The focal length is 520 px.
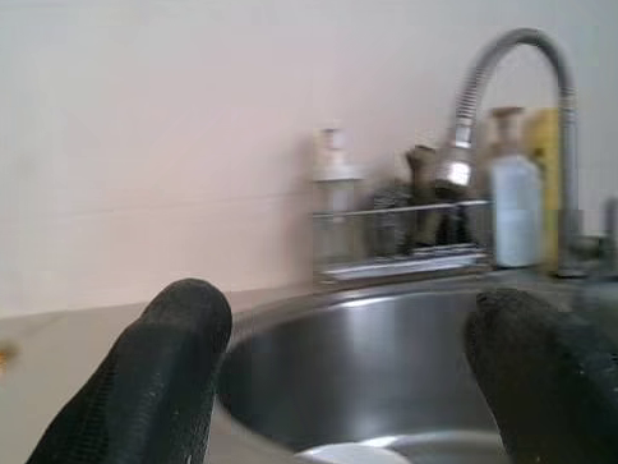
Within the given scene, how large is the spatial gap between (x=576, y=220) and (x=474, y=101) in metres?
0.220

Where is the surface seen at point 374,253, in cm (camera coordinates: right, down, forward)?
(7.6, 2.5, 60.3)

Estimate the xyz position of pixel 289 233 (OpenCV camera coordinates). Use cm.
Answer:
(-2.4, 0.2, 63.5)

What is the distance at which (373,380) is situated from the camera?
1.774 ft

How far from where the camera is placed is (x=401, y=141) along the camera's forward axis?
637 mm

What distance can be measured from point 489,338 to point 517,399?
0.046 feet

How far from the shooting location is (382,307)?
0.554 metres

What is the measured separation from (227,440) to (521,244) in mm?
466

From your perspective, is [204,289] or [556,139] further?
[556,139]

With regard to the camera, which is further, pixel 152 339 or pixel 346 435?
pixel 346 435

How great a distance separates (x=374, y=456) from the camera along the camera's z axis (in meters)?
0.474

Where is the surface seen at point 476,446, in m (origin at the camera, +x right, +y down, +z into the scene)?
(0.173, 0.222, 0.527)

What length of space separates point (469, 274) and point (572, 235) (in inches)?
4.59

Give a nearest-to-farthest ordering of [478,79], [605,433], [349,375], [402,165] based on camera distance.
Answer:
[605,433] < [478,79] < [349,375] < [402,165]

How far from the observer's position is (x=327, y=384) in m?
0.515

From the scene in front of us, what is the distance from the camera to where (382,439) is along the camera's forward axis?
20.97 inches

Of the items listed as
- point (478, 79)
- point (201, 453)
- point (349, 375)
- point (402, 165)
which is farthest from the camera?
point (402, 165)

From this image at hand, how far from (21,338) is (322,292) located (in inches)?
12.04

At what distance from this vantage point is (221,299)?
0.102 meters

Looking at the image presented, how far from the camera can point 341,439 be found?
20.17 inches

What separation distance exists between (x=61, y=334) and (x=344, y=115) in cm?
38.8

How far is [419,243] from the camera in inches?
23.46

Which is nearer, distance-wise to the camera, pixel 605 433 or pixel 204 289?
pixel 605 433
